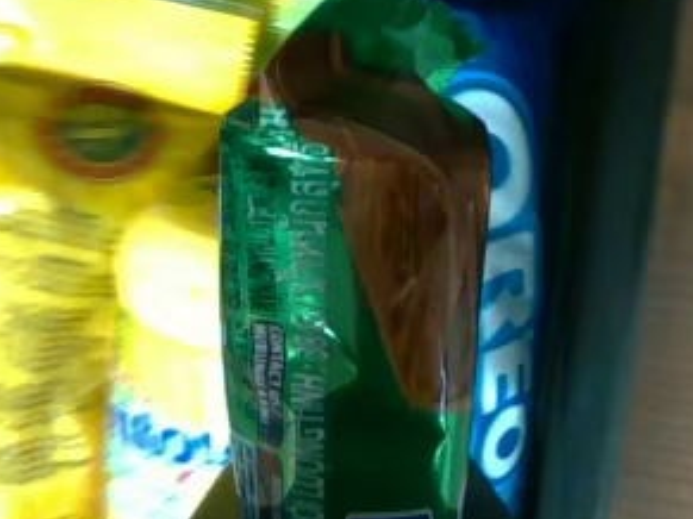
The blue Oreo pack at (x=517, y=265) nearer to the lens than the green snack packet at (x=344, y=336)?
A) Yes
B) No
B

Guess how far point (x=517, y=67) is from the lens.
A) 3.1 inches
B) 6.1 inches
B

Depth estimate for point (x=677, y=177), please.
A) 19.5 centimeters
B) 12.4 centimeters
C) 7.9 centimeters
A

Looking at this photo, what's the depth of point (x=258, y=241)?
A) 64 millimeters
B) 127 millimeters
A

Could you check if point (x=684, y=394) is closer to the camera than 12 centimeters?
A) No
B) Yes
A

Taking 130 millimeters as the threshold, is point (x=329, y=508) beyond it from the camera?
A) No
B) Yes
A

